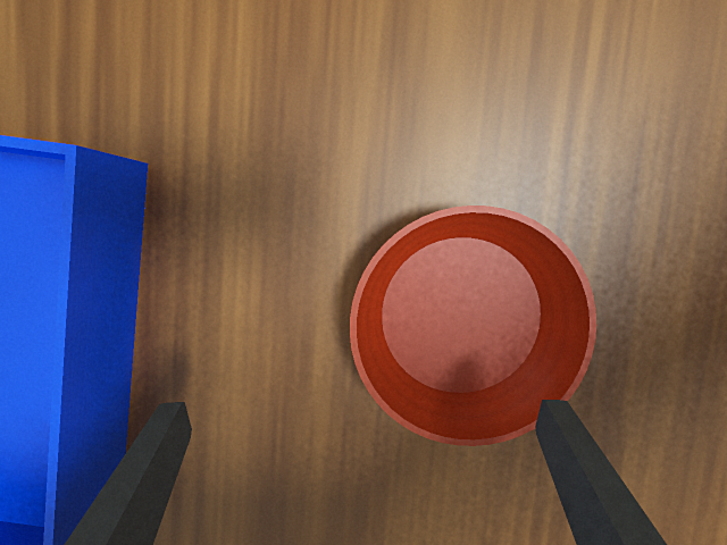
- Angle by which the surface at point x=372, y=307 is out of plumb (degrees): 26
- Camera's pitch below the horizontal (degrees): 83
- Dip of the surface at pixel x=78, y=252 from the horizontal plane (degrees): 90
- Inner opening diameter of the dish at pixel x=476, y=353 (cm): 7.2
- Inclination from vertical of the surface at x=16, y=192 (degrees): 90
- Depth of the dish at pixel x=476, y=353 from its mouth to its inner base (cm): 1.9
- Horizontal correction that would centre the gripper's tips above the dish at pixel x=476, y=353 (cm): 3.7
